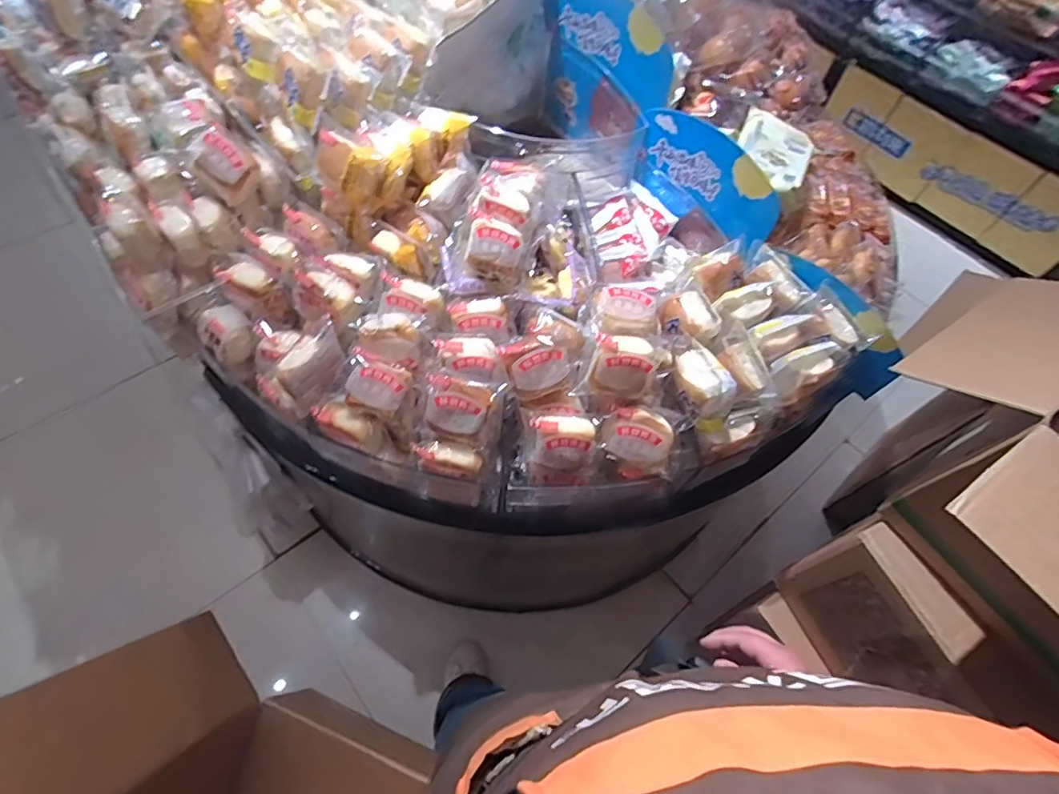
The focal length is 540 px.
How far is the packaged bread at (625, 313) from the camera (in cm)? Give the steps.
Opposite edges: (593, 309), (657, 309)
Real size: about 8.9 cm
Size in the image = 657 - 593 = 64 px
Distance from the camera = focal length * real size / size in the image = 540 * 8.9 / 64 = 75.1 cm
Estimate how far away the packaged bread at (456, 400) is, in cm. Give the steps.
Opposite edges: (426, 402), (496, 401)
Real size: about 9.4 cm
Size in the image = sqrt((496 - 426)^2 + (402 - 401)^2) = 70 px
Distance from the camera = focal length * real size / size in the image = 540 * 9.4 / 70 = 72.5 cm
